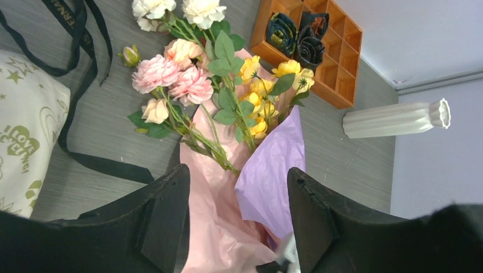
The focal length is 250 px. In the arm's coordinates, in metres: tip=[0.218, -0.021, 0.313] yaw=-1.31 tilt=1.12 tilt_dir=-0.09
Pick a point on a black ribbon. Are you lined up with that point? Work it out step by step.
Black ribbon: at (73, 19)
Going straight down, the gripper lands at: (132, 169)
Error right in the image ≈ -0.097 m
Error up in the image ≈ 0.221 m
Image right, in the arm's axes = (cos(yaw), sin(yaw)) = (cos(-1.31), sin(-1.31)) = (0.258, -0.966)
Image up, in the arm's axes = (-sin(yaw), cos(yaw)) = (0.966, 0.258)
Move = error right · image right + error up · image up = -0.097 · (0.258, -0.966) + 0.221 · (0.966, 0.258) = (0.188, 0.151) m
New position = tip + move = (0.218, -0.021) + (0.188, 0.151) = (0.406, 0.130) m
Length of the move = √(0.188² + 0.151²) = 0.241 m
Lined up (within 0.02 m)? 0.241 ≥ 0.02, so no
